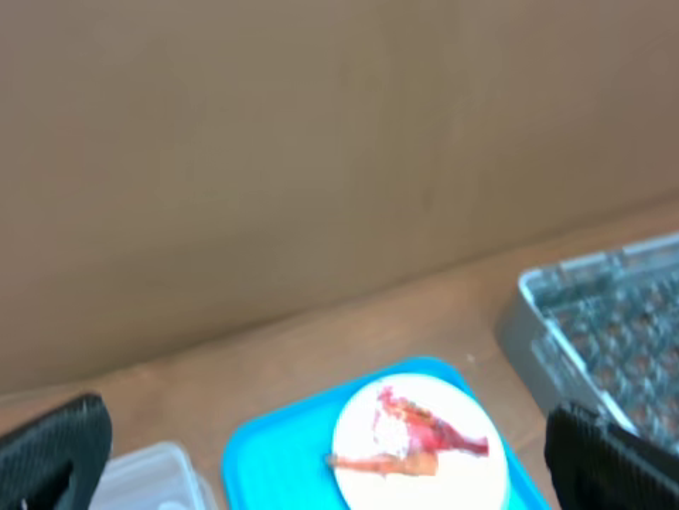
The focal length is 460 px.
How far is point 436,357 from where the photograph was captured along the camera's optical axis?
613 millimetres

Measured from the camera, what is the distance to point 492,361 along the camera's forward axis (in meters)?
0.61

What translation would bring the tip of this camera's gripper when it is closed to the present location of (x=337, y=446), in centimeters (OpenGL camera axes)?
(0.1, -17.7, -41.0)

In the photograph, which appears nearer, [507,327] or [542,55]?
[542,55]

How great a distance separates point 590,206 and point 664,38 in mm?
270

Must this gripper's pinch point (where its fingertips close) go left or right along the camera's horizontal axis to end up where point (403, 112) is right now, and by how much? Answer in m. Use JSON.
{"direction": "right", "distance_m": 0.068}

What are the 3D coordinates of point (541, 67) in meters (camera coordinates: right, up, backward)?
(0.218, 0.202, -0.498)

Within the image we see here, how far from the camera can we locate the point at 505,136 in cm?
55.5

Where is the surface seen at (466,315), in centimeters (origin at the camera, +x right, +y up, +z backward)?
(18.1, -8.6, -66.1)

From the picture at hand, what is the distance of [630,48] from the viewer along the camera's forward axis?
0.53 meters

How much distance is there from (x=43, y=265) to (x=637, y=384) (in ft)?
2.25

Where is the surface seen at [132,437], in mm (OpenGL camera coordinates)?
(-246, -216, -537)

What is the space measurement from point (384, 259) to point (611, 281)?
0.32 meters

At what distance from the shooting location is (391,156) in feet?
1.66

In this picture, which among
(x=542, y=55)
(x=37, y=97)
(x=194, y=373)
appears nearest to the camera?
(x=37, y=97)

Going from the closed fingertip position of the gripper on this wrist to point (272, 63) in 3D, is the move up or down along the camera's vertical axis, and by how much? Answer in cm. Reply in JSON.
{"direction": "up", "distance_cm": 19.3}

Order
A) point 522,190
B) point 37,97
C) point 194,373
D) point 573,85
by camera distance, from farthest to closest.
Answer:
point 522,190, point 194,373, point 573,85, point 37,97

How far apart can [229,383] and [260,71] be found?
385mm

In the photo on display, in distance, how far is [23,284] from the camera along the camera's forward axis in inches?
17.50

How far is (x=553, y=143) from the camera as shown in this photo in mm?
599

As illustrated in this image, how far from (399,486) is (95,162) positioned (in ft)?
1.44

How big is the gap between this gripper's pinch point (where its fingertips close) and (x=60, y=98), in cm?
35.0

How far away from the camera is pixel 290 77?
0.39m

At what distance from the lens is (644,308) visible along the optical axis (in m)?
0.64

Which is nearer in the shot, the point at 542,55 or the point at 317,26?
the point at 317,26

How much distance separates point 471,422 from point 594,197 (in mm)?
428

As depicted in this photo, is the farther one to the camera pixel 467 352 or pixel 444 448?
pixel 467 352
